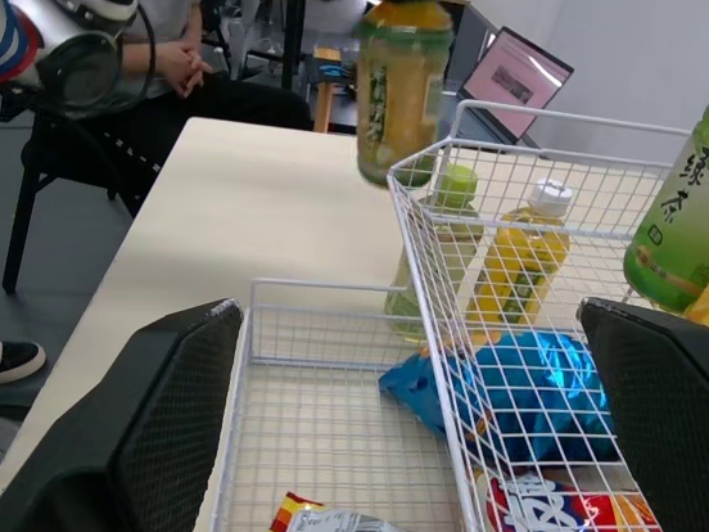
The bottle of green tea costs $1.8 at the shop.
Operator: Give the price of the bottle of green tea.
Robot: $1.8
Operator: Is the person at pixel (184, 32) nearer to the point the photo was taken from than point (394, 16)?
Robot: no
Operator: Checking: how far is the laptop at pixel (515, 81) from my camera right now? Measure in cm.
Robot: 124.5 cm
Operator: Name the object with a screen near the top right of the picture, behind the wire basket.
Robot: A laptop
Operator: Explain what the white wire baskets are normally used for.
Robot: They are normally used for storing and carrying items.
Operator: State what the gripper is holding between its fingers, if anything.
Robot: The gripper isn't holding anything; its black fingers are open.
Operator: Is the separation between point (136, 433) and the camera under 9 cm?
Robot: yes
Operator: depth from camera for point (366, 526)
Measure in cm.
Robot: 25.9 cm
